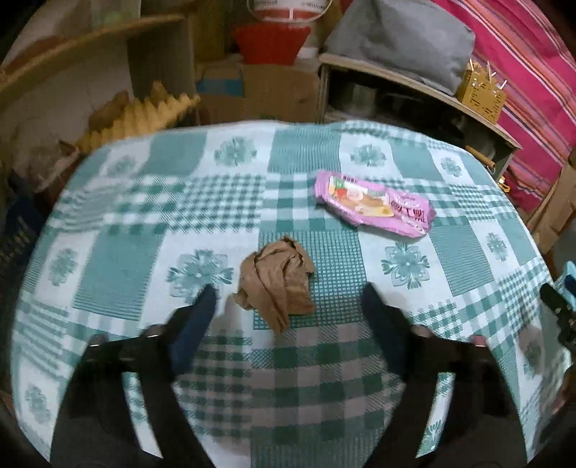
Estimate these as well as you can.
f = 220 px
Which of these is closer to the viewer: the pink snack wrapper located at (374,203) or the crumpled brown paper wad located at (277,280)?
crumpled brown paper wad
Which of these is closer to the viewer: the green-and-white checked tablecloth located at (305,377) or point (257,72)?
green-and-white checked tablecloth located at (305,377)
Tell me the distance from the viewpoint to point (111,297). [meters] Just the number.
0.122
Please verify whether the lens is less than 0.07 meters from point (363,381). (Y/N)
N
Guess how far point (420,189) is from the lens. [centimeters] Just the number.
22.6
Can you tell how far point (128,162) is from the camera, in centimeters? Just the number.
22.1
